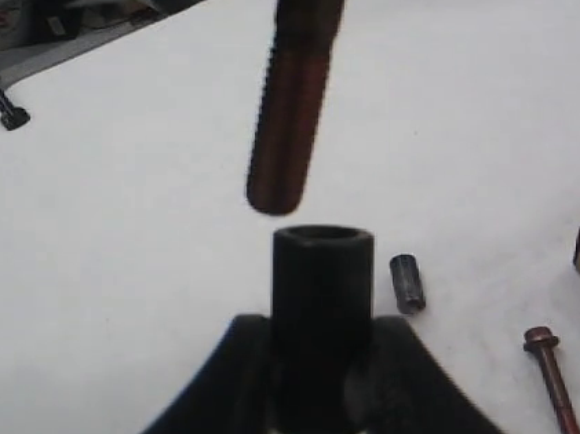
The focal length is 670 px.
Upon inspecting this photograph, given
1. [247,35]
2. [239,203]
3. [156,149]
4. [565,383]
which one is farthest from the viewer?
[247,35]

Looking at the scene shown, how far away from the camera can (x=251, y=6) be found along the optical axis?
652mm

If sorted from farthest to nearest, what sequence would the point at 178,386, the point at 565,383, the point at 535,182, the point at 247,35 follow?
the point at 247,35
the point at 535,182
the point at 178,386
the point at 565,383

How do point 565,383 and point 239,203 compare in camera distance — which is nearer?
point 565,383

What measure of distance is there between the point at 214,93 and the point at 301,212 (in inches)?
6.40

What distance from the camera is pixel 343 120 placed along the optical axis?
0.533 metres

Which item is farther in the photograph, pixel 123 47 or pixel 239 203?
pixel 123 47

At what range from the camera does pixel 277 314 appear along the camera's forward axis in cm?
11.5

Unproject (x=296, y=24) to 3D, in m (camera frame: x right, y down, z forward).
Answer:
(0.001, -0.026, 0.091)

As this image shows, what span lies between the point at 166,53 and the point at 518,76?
31.8 centimetres

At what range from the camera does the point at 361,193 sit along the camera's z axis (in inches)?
19.14

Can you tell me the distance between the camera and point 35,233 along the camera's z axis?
0.525m

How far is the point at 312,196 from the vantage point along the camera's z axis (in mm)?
492

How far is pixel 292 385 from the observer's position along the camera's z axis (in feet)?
0.369

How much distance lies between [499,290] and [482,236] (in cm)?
4.1

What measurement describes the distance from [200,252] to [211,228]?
0.072ft

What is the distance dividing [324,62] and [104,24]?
191.5 centimetres

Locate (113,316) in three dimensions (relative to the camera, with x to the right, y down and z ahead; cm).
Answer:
(-11.7, 6.6, 46.5)

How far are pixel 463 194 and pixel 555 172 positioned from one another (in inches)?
2.61

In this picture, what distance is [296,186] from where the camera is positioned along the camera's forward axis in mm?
103

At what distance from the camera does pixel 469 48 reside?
55.9cm

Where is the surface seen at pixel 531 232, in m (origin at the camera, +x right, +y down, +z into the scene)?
(0.159, 0.010, 0.441)

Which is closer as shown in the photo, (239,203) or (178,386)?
(178,386)
